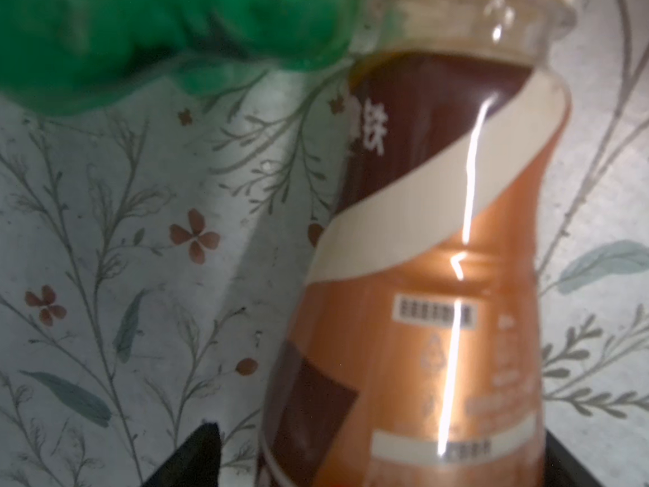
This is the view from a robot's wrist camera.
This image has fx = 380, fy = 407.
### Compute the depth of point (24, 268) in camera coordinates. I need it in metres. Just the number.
0.131

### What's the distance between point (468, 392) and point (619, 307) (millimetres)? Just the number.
65

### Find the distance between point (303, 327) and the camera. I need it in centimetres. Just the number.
6.5

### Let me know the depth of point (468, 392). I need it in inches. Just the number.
2.1

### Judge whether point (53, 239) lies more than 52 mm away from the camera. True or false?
true

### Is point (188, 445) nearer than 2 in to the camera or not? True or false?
false

